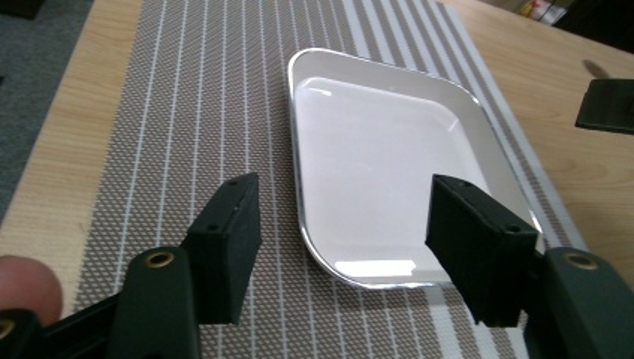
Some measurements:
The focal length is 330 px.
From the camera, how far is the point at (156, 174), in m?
roughly 0.148 m
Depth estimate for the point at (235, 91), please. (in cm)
roughly 19.0 cm
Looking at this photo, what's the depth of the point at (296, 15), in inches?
roughly 9.9 in
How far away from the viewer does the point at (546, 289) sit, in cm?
roughly 6.5 cm
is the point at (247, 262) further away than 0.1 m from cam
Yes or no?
no
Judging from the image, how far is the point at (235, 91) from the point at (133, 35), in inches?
roughly 2.6 in
